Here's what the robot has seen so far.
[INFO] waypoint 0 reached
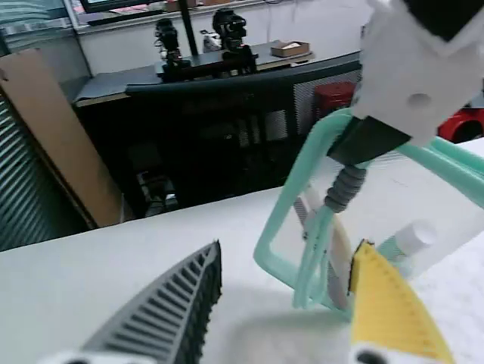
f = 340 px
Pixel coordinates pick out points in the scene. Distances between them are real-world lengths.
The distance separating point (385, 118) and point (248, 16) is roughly 7 ft.
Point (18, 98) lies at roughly 3 ft from the camera.
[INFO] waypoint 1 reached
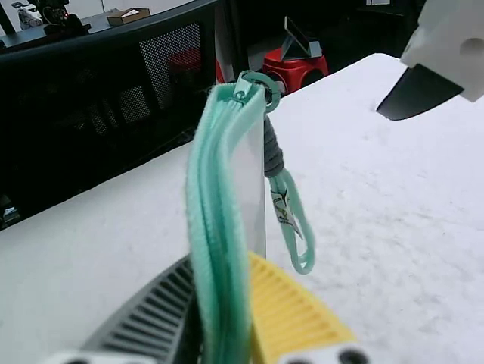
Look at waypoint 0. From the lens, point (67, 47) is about 5 ft away.
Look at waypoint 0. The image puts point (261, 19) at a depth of 7 ft.
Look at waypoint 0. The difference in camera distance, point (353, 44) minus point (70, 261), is 6 ft.
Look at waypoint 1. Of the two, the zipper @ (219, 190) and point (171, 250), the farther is point (171, 250).
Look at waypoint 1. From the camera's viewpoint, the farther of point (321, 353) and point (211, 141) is point (211, 141).
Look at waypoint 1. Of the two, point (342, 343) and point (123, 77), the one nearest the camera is point (342, 343).
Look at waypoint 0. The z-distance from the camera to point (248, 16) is 6 ft.
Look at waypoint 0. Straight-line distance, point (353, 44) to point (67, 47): 5 ft.
